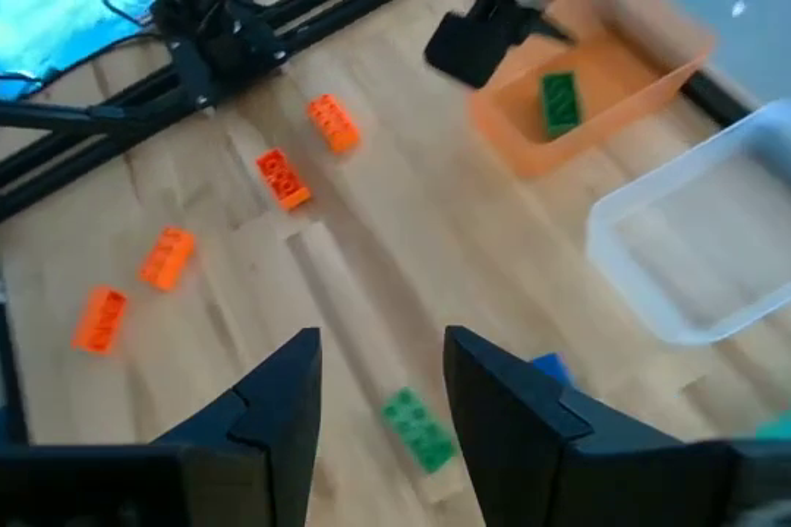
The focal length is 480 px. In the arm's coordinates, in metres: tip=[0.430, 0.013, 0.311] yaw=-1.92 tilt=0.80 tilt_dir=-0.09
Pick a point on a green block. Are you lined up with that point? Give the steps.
Green block: pixel (424, 434)
Going straight down, the gripper lands at: (452, 434)
Gap right in the image: about -0.022 m
Gap up in the image: about 0.000 m
Image right, in the arm's axes = (cos(yaw), sin(yaw)) = (cos(-1.92), sin(-1.92)) = (-0.342, -0.940)
Image up, in the arm's axes = (-sin(yaw), cos(yaw)) = (0.940, -0.342)
Move = gap right * image right + gap up * image up = -0.022 * (-0.342, -0.940) + 0.000 * (0.940, -0.342) = (0.008, 0.021) m
Goal = tip + move = (0.430, 0.013) + (0.008, 0.021) = (0.438, 0.034) m
Distance to move = sqrt(0.008^2 + 0.021^2) = 0.022 m
Lined up (within 0.02 m)? 0.022 >= 0.02, so no
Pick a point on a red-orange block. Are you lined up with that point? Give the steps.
Red-orange block: pixel (101, 319)
Going straight down, the gripper lands at: (452, 434)
Gap right in the image: about -0.332 m
Gap up in the image: about 0.107 m
Image right, in the arm's axes = (cos(yaw), sin(yaw)) = (cos(-1.92), sin(-1.92)) = (-0.342, -0.940)
Image up, in the arm's axes = (-sin(yaw), cos(yaw)) = (0.940, -0.342)
Move = gap right * image right + gap up * image up = -0.332 * (-0.342, -0.940) + 0.107 * (0.940, -0.342) = (0.214, 0.275) m
Goal = tip + move = (0.430, 0.013) + (0.214, 0.275) = (0.644, 0.288) m
Distance to move = sqrt(0.214^2 + 0.275^2) = 0.348 m
Lined up (within 0.02 m)? 0.348 >= 0.02, so no
